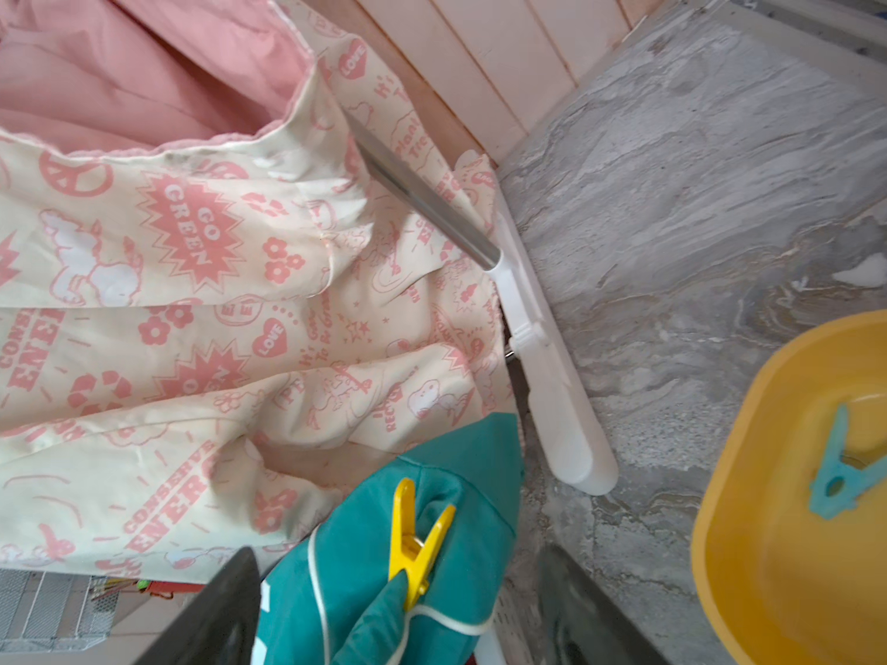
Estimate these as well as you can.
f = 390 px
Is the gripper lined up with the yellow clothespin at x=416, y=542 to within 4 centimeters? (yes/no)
No.
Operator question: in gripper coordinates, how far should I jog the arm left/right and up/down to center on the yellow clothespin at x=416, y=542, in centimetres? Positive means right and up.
[+0.5, -7.6]
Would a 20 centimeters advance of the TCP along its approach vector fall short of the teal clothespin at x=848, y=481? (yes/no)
No.
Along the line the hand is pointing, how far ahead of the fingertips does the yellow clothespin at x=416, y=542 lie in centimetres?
6.8
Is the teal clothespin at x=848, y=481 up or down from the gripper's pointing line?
down
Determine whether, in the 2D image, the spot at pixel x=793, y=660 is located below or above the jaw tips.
Below.
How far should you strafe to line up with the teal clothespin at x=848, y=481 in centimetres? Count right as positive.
+22.4
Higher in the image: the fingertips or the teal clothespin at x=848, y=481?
The teal clothespin at x=848, y=481.
